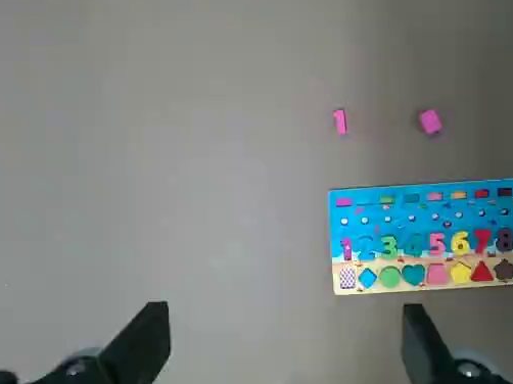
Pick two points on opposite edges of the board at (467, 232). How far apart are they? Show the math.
Actual size: about 17.6 cm
Edge pixels: (465, 182), (471, 286)
Size in the image = sqrt((471 - 465)^2 + (286 - 182)^2) = 104 px
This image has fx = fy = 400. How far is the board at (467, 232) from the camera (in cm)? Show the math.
Depth = focal length * actual size / size in the image = 400 * 17.6 / 104 = 67.7 cm
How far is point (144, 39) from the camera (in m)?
0.621
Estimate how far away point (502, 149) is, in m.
0.633
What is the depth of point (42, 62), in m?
0.628
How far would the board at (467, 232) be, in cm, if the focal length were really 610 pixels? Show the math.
Depth = focal length * actual size / size in the image = 610 * 17.6 / 104 = 103.2 cm
